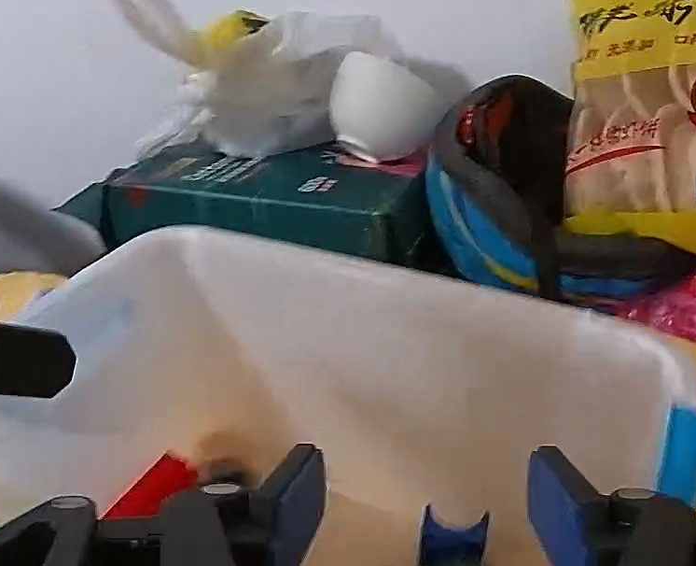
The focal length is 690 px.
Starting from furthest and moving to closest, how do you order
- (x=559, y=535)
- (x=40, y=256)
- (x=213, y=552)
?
(x=40, y=256) → (x=559, y=535) → (x=213, y=552)

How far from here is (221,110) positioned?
0.567m

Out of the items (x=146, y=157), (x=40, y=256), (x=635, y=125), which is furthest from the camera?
(x=40, y=256)

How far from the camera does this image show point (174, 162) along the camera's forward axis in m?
0.625

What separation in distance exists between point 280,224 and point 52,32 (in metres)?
0.479

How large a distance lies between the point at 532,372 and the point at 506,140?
0.894ft

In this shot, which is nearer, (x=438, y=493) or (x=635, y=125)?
(x=438, y=493)

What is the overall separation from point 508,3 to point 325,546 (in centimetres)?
46.8

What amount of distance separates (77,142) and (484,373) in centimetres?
71.8

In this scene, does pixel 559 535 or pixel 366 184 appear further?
pixel 366 184

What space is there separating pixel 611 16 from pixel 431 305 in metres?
0.331

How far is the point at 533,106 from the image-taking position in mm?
542

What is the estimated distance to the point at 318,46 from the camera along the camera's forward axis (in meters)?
0.552

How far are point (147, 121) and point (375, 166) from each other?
35.4 centimetres

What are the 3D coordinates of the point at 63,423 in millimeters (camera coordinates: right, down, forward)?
(-138, 66, 310)

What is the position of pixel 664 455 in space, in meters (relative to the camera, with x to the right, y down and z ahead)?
(0.098, 0.054, 0.196)

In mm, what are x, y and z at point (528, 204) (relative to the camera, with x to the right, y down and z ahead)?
(120, -53, 452)

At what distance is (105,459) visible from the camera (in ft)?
1.117

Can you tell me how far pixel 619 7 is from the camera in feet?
1.575

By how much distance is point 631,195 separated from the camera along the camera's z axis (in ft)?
1.437

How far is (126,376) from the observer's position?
345 mm

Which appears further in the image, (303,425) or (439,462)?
(303,425)

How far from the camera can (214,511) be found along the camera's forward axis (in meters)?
0.095
